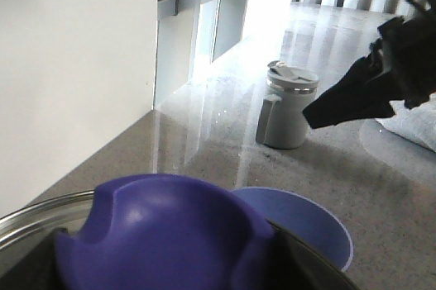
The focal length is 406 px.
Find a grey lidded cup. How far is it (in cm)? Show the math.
Location: (285, 105)
Edge pixels: (280, 149), (294, 66)
Size in the image = √((294 − 280)² + (149 − 66)²) = 84 px
Actual size ≈ 14.7 cm
Depth = focal length × actual size ÷ size in the image = 406 × 14.7 ÷ 84 = 71.0 cm
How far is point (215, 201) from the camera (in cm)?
12.4
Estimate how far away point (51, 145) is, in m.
0.533
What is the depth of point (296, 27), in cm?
159.7
